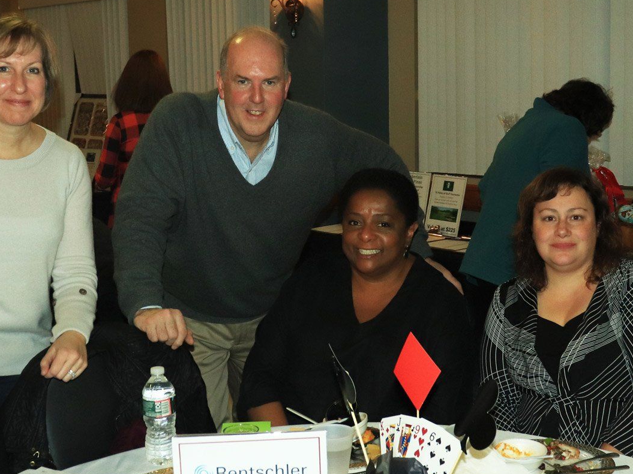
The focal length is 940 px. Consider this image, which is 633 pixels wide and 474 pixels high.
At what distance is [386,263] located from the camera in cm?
253

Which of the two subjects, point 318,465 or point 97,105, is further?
point 97,105

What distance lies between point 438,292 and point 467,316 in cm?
10

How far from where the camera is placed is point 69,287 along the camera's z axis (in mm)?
2314

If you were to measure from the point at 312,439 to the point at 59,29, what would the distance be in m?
8.42

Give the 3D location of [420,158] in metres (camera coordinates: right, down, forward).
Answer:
(0.69, -0.52, 6.25)

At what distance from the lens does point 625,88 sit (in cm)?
506

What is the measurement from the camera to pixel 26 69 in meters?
2.28

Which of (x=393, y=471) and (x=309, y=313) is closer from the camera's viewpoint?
(x=393, y=471)

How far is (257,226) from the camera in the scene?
8.95 feet

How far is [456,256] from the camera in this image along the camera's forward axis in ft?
15.7

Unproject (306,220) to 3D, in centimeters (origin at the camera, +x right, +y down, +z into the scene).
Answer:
(-3, -5, 283)

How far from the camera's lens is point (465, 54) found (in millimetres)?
5828

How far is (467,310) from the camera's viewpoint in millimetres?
2580

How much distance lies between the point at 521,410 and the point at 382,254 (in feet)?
1.76

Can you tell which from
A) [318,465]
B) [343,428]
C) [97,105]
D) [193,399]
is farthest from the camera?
[97,105]

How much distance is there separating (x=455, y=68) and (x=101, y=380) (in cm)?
419

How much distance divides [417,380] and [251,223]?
1.27m

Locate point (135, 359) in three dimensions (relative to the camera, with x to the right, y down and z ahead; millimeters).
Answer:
(-436, 294, 2257)

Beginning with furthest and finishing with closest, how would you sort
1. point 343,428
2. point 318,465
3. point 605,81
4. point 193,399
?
1. point 605,81
2. point 193,399
3. point 343,428
4. point 318,465

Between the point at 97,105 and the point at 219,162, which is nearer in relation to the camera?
the point at 219,162

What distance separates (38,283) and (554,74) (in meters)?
3.80

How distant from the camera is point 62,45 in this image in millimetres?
8945
